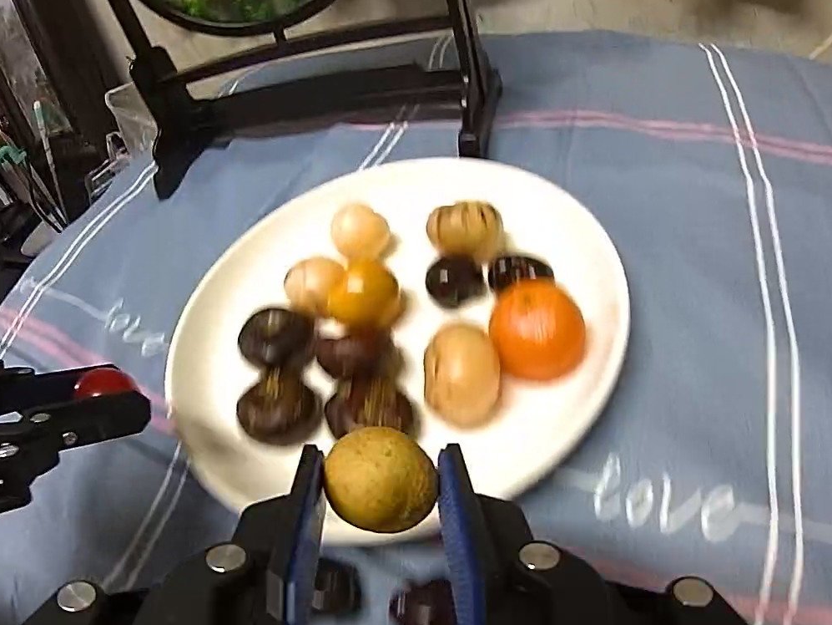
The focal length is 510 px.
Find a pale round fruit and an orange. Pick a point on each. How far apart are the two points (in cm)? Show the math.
Pale round fruit: pixel (380, 476), depth ≈ 10.7 cm
Orange: pixel (537, 329), depth ≈ 22.1 cm
Difference across the image ≈ 7.6 cm
Depth difference = 22.1 - 10.7 = 11.4 cm
Total distance = √(difference across the image² + depth difference²) = √(7.6² + 11.4²) = 13.7 cm
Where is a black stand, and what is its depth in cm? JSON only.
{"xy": [407, 91], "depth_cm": 42.2}
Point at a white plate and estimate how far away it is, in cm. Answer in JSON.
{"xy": [537, 424], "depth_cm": 22.2}
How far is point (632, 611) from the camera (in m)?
0.065
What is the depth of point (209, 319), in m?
0.315
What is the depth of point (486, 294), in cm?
28.6
